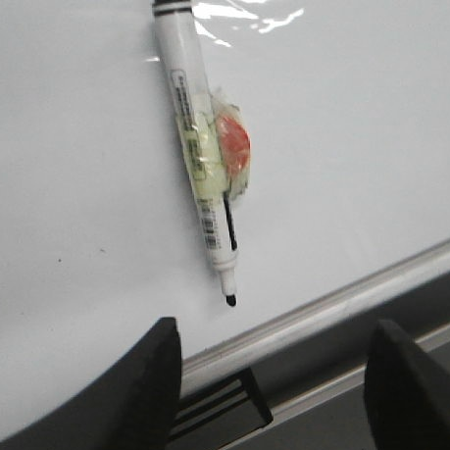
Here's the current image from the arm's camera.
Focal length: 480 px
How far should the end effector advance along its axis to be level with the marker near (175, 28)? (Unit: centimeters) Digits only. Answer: 9.5
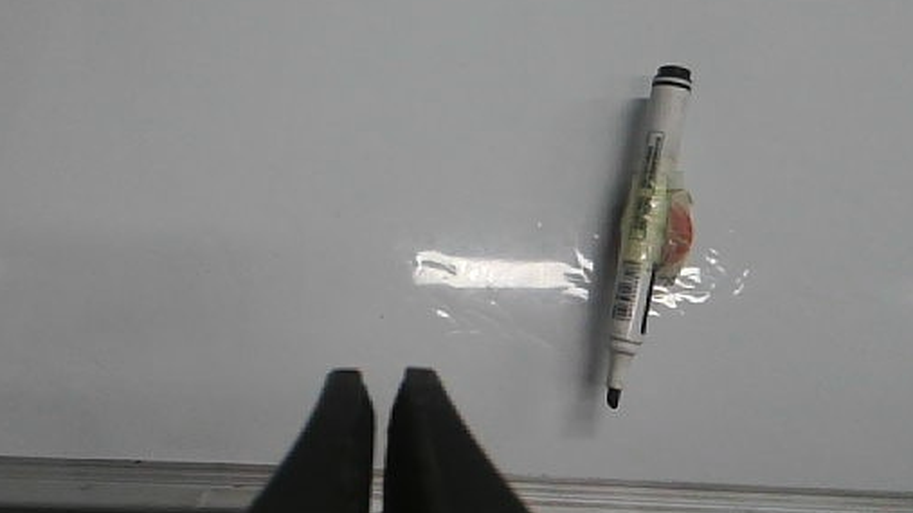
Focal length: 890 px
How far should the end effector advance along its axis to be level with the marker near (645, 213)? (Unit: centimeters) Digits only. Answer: 21.9
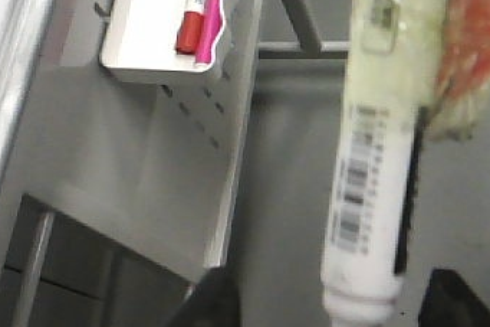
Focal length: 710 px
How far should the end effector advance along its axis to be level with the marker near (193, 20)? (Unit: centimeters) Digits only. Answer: 41.6
